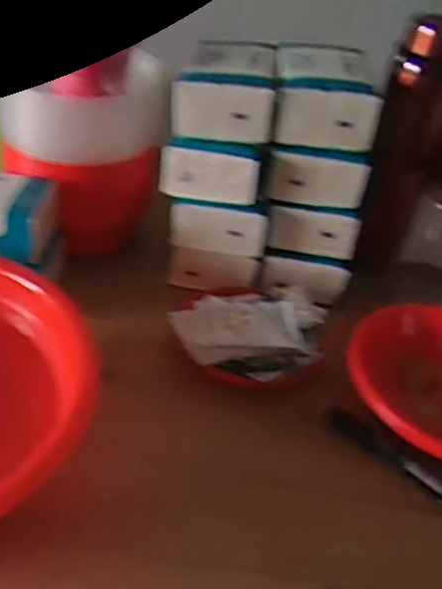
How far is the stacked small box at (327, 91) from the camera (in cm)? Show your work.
Edge pixels: (327, 45), (327, 149)
Actual size ≈ 10.5 cm
Size in pixels = 149 - 45 = 104 px
Focal length ≈ 650 px
Depth = focal length · actual size / size in pixels = 650 · 10.5 / 104 = 65.6 cm
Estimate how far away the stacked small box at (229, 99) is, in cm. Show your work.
Edge pixels: (170, 95), (275, 95)
Actual size ≈ 10.4 cm
Size in pixels = 275 - 170 = 105 px
Depth = focal length · actual size / size in pixels = 650 · 10.4 / 105 = 64.4 cm
